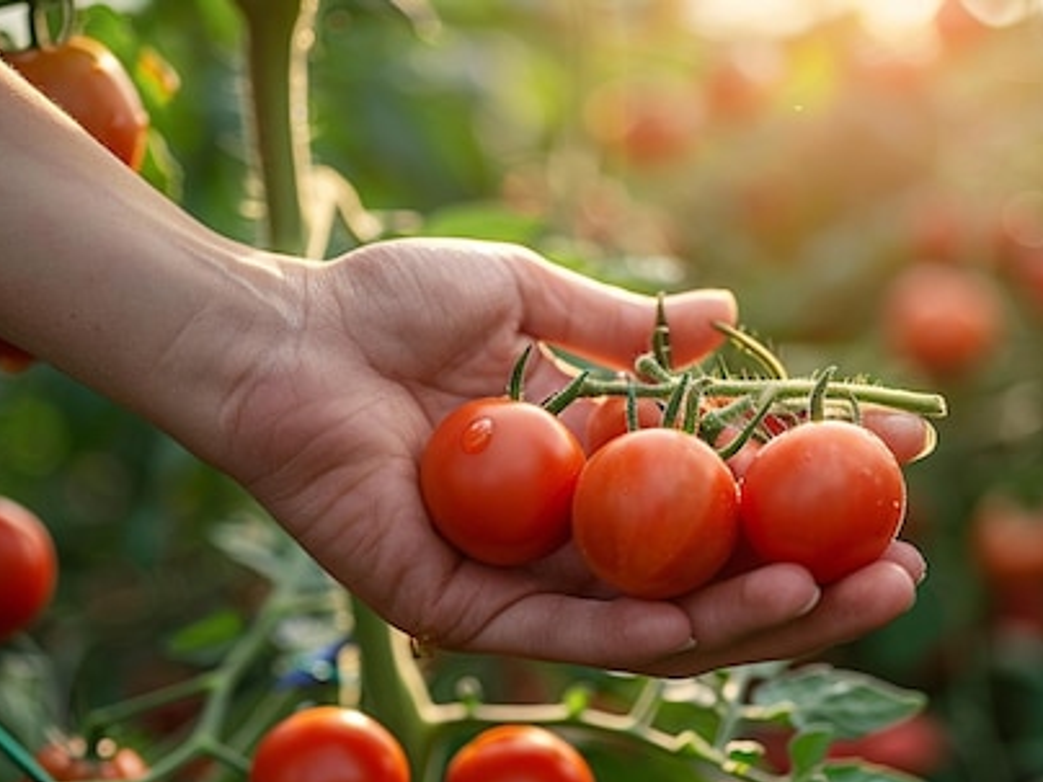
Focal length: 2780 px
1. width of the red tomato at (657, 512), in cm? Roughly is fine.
My estimate is 4 cm.
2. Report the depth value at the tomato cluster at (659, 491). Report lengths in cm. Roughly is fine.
66 cm.
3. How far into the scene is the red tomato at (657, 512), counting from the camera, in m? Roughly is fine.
0.65 m or so.
